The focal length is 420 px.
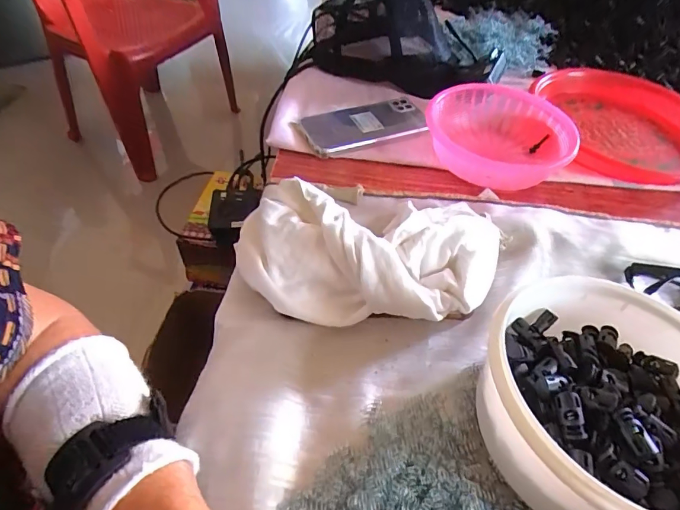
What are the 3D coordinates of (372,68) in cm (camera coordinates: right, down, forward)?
(5.2, -29.3, 65.9)

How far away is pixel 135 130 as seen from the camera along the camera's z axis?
2.799ft

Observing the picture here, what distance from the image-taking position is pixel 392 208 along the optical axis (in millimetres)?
456

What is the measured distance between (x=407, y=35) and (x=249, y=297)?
0.685 metres

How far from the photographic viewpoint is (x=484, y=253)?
0.348 metres

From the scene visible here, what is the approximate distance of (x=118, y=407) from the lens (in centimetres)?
22.5

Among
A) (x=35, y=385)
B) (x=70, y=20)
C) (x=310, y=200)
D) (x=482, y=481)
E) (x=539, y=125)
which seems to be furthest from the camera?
(x=70, y=20)

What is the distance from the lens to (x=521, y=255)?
0.399 metres

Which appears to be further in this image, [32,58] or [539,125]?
[32,58]

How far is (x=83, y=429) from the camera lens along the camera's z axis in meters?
0.215

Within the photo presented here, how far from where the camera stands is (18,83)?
1.104 m

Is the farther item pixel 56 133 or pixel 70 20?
pixel 56 133

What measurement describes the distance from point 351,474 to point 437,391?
0.286ft

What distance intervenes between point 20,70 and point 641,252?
52.93 inches

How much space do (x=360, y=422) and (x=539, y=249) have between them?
0.239 m

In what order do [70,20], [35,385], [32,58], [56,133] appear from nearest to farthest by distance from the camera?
1. [35,385]
2. [70,20]
3. [32,58]
4. [56,133]

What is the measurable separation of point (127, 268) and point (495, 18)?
1401mm

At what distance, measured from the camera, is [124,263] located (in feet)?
5.057

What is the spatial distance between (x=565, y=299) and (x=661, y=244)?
208 mm

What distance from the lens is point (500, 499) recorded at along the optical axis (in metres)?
0.260

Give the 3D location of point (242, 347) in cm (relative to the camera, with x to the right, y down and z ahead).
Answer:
(-7.6, 7.3, 33.6)

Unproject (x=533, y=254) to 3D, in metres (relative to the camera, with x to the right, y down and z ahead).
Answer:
(0.186, 0.000, 0.394)

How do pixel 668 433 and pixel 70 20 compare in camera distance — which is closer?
pixel 668 433
